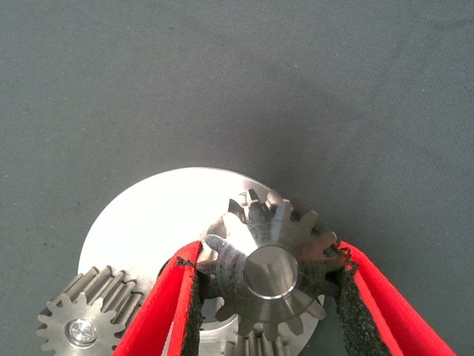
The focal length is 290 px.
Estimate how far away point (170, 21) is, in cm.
14.1
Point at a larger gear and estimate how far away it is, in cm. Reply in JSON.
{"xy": [277, 254], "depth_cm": 7.6}
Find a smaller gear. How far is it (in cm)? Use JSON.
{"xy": [86, 319], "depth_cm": 12.8}
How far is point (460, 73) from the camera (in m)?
0.146
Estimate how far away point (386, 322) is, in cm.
6.5
